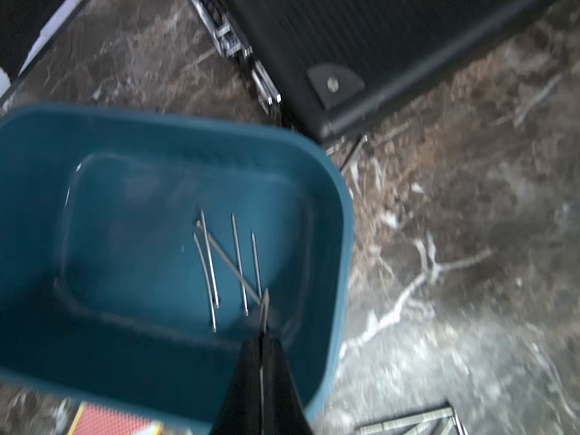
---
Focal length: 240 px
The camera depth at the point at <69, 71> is 8 inches.
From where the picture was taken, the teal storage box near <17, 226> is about 6 inches away.
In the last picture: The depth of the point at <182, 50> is 8 inches.
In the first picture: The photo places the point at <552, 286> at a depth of 8 inches.
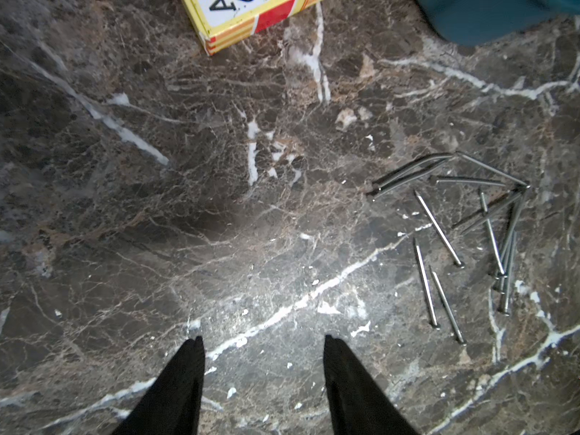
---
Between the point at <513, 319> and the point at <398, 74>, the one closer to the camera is the point at <398, 74>.
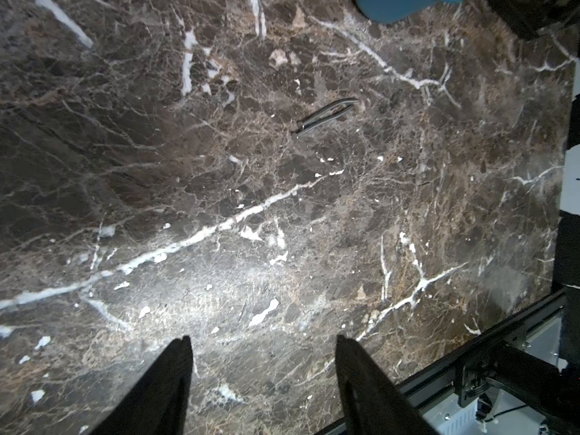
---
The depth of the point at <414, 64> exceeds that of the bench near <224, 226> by 3 inches.
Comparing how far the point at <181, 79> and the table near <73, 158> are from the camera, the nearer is the table near <73, 158>.
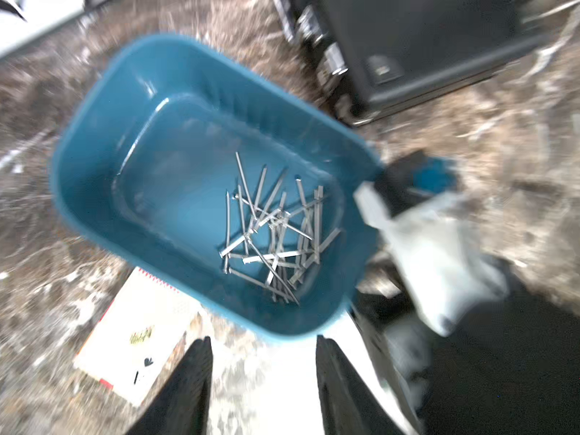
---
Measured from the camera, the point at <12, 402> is 8 inches away.
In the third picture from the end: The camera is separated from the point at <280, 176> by 7 inches.
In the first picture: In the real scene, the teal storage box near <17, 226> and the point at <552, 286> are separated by 16 inches, point to point.
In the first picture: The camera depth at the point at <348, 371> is 8 inches.
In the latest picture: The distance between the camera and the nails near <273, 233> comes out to 10 inches.
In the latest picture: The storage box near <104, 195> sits 8 inches from the camera.
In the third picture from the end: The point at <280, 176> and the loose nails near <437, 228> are 5 inches apart.
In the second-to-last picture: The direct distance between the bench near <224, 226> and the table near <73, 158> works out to 4 inches.
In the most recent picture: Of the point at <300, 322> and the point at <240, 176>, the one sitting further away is the point at <240, 176>.
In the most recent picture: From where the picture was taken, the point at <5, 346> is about 8 inches away.
